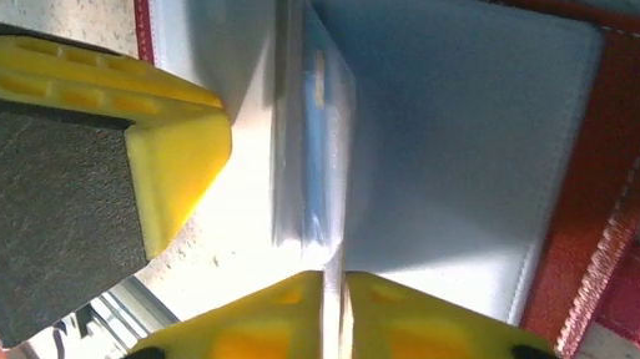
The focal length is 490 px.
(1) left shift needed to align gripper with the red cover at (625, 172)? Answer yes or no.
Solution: No
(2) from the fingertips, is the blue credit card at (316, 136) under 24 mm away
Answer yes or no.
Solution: No
